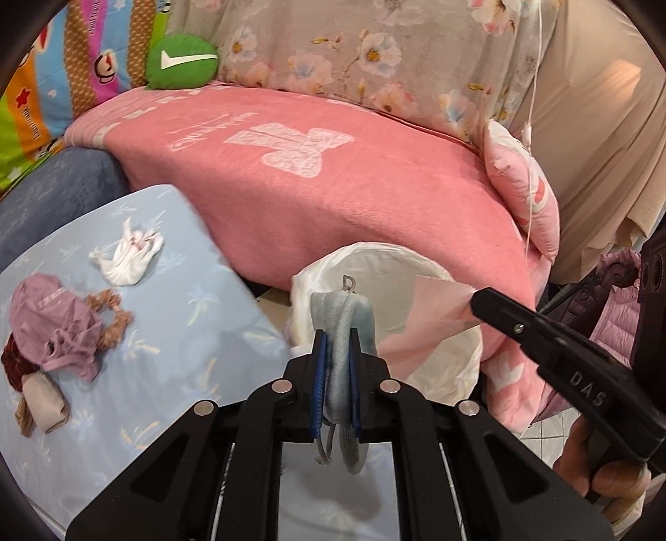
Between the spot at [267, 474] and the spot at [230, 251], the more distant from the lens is the spot at [230, 251].
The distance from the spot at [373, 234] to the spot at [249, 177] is 22.1 centimetres.
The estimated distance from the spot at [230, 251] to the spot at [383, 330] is 33.8 centimetres.
